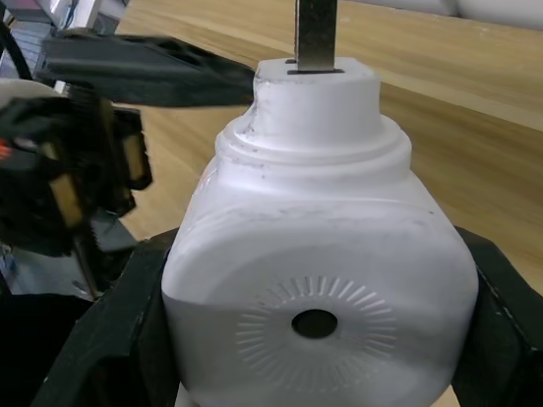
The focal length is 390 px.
(1) If I'm looking through this camera, how far away is point (169,77)?
Solution: 10.4 centimetres
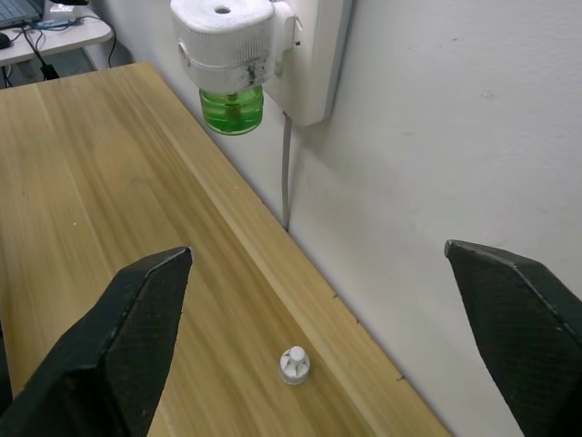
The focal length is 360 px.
(2) If I'm looking through this camera, how far away is point (392,145)?
Solution: 24.1 centimetres
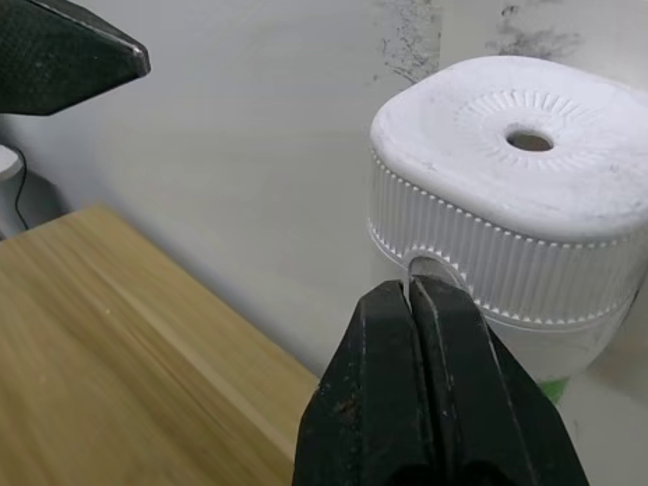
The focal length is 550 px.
(3) If I'm looking through this camera, how far away is point (597,266)?
Solution: 9.5 centimetres
